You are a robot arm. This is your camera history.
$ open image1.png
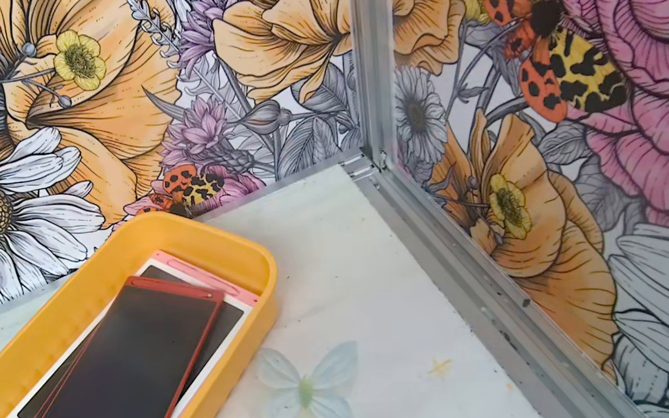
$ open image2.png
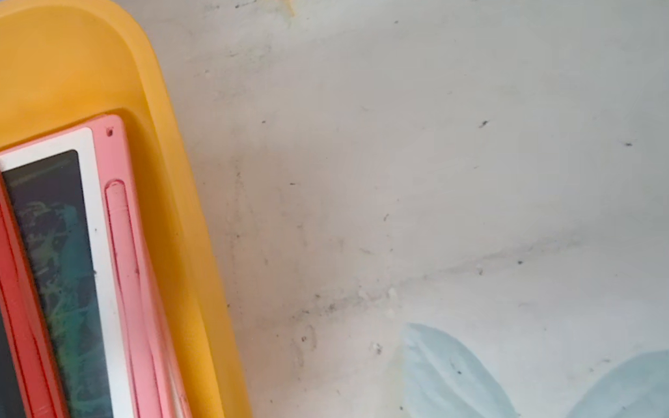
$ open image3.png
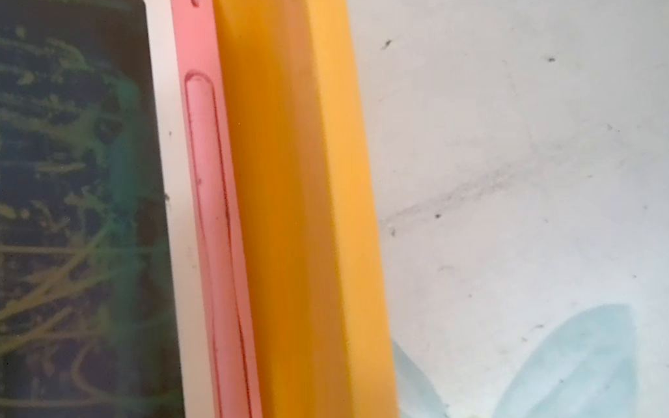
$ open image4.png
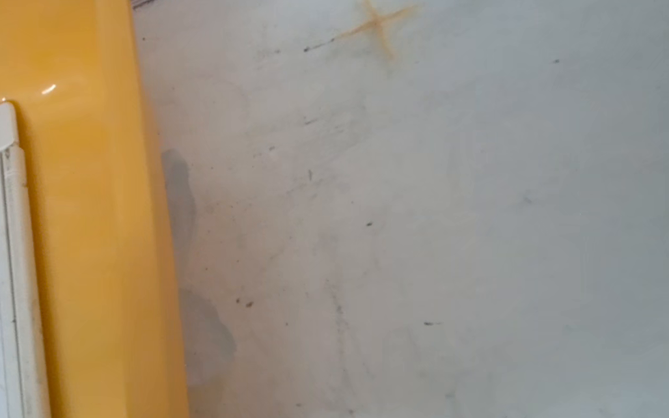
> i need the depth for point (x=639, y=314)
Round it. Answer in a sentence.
Point (x=639, y=314) sits about 0.16 metres away.
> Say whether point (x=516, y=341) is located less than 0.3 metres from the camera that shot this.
Yes
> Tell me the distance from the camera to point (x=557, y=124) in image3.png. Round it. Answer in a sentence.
I'd say 0.18 metres.
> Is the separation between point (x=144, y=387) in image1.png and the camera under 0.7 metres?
Yes
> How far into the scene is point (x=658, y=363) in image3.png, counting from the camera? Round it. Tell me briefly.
Roughly 0.17 metres from the viewpoint.
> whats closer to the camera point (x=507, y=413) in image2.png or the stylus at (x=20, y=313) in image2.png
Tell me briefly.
The stylus at (x=20, y=313) in image2.png.
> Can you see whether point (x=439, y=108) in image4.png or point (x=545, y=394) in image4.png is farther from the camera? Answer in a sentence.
I think point (x=439, y=108) in image4.png.
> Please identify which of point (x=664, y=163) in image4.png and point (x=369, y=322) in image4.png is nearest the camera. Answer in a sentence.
Point (x=369, y=322) in image4.png is nearer the lens.
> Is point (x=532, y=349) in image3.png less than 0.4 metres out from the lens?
Yes
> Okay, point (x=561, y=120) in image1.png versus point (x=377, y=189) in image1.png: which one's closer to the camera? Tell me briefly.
point (x=561, y=120) in image1.png
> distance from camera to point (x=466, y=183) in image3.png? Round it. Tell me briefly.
About 0.17 metres.
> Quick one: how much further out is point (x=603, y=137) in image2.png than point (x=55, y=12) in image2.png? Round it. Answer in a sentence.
Point (x=603, y=137) in image2.png is 0.07 metres farther back.
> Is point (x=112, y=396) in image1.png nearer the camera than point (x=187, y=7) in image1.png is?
Yes
